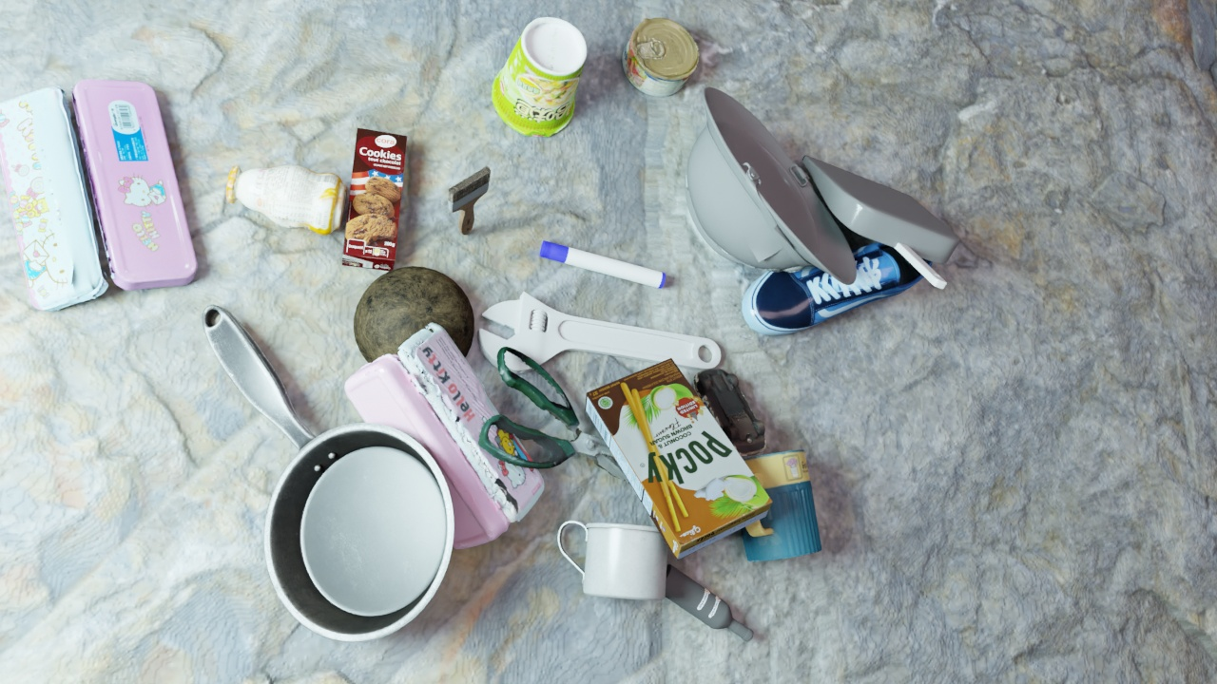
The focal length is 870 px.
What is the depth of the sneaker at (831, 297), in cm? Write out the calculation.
Opposite edges: (743, 316), (905, 258)
Real size parallel to the image plane ≈ 19.9 cm
Size in the image = √((905 - 743)² + (316 - 258)²) = 172 px
Depth = focal length × real size / size in the image = 870 × 19.9 / 172 = 100.7 cm
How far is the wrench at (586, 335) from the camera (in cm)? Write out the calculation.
Opposite edges: (479, 338), (720, 346)
Real size parallel to the image plane ≈ 26.1 cm
Size in the image = √((720 - 479)² + (346 - 338)²) = 241 px
Depth = focal length × real size / size in the image = 870 × 26.1 / 241 = 94.2 cm
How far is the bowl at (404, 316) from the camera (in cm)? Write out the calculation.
Opposite edges: (354, 315), (474, 315)
Real size parallel to the image plane ≈ 12.0 cm
Size in the image = 474 - 354 = 120 px
Depth = focal length × real size / size in the image = 870 × 12.0 / 120 = 87.0 cm
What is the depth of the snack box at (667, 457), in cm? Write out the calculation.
Opposite edges: (629, 376), (727, 535)
Real size parallel to the image plane ≈ 18.5 cm
Size in the image = √((727 - 629)² + (535 - 376)²) = 187 px
Depth = focal length × real size / size in the image = 870 × 18.5 / 187 = 86.1 cm
